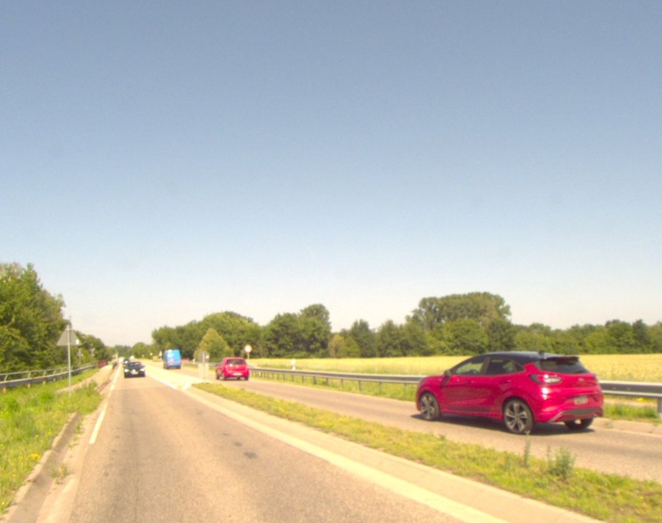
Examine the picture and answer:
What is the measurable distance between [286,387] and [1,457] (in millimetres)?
19999

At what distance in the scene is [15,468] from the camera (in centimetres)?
752

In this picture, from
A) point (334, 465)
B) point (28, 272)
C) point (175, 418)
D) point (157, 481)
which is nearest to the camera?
point (157, 481)

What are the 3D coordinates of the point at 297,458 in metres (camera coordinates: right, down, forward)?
(-0.54, 3.11, 8.52)

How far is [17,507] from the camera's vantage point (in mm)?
5734

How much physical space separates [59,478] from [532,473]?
21.3 feet

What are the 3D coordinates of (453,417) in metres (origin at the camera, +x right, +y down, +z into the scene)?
(2.53, 3.24, 11.33)

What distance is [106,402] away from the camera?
2133cm

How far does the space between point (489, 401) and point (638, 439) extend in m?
2.79

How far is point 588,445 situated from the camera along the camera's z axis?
963 centimetres

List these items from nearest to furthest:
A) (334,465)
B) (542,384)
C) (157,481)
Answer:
(157,481) → (334,465) → (542,384)

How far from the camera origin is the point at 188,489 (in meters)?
6.82

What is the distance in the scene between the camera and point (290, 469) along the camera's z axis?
310 inches

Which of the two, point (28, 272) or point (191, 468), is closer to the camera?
point (191, 468)

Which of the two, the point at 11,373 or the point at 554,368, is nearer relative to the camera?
the point at 554,368

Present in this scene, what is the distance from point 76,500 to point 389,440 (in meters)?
4.96

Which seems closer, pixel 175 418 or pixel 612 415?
pixel 612 415

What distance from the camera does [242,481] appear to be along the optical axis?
7164 mm

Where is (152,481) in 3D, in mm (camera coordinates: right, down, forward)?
(-2512, 3061, 7458)

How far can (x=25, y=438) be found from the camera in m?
10.4

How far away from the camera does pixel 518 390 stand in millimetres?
10009

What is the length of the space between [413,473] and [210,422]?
27.8 feet

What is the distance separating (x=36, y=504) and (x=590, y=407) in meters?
8.08
